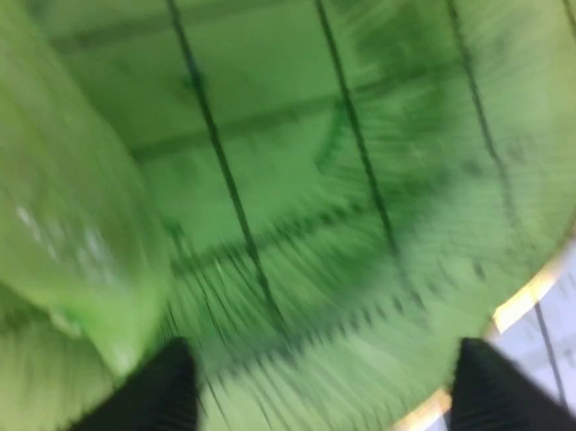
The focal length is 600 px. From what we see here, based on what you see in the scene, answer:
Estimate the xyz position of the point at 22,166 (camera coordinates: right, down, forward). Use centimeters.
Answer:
(-6.1, -1.1, 14.2)

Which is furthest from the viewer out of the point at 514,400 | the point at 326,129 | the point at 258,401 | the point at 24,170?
the point at 326,129

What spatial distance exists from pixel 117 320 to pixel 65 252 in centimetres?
2.4

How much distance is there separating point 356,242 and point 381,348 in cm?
3.7

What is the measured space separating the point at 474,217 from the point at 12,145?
0.459ft

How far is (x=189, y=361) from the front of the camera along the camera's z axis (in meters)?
0.102

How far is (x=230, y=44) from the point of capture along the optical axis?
198 mm

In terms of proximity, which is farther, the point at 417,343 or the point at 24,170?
the point at 417,343

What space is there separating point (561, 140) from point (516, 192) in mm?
21

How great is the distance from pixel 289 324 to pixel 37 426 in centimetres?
7.9

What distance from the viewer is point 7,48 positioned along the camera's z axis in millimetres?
141

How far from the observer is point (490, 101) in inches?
8.15

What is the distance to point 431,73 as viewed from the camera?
211mm

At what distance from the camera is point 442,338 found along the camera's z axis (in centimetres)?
18.4

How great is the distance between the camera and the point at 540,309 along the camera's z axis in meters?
0.224

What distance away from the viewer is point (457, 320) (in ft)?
0.609

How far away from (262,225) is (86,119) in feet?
0.230

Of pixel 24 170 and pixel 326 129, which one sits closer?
pixel 24 170

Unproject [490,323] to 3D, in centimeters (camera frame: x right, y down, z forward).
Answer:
(6.2, 3.3, 18.0)

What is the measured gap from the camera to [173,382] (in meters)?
0.095

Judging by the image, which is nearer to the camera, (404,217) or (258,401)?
(258,401)

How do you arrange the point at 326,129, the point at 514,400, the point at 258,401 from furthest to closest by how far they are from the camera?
the point at 326,129 > the point at 258,401 > the point at 514,400

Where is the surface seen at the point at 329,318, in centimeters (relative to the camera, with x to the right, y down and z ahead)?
(1.4, 3.5, 20.1)
